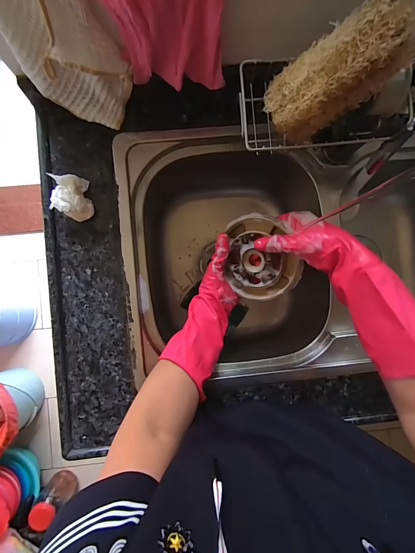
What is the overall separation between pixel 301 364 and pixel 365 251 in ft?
0.68

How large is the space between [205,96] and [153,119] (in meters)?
0.09

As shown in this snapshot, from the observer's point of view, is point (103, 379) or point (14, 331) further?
point (14, 331)

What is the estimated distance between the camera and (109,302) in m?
0.42

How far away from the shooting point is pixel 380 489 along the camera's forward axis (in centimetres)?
20.9

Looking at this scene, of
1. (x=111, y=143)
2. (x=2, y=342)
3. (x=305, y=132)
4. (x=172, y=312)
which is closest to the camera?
(x=305, y=132)

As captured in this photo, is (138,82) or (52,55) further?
(138,82)

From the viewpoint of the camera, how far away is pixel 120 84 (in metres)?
0.38

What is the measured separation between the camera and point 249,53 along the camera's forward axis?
36.1 cm

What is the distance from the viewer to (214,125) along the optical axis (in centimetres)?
44.1

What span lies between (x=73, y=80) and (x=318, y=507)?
21.10 inches

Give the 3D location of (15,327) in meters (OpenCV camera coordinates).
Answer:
(-0.763, 0.204, 1.061)

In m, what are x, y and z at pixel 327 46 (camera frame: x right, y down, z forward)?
(0.112, -0.215, 0.258)

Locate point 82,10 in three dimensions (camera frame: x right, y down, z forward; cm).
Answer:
(-13.0, -27.8, 28.4)

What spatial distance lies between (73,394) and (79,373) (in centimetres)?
3.2

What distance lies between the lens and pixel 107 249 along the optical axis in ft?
1.38

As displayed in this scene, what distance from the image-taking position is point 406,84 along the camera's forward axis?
0.927 ft

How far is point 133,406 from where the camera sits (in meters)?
0.32

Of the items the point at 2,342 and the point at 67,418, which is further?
the point at 2,342

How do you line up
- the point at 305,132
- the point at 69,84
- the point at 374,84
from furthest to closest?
the point at 69,84 > the point at 305,132 > the point at 374,84

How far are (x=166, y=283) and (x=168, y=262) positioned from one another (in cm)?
4.8

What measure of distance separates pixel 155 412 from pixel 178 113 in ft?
1.41

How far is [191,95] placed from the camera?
1.369 feet
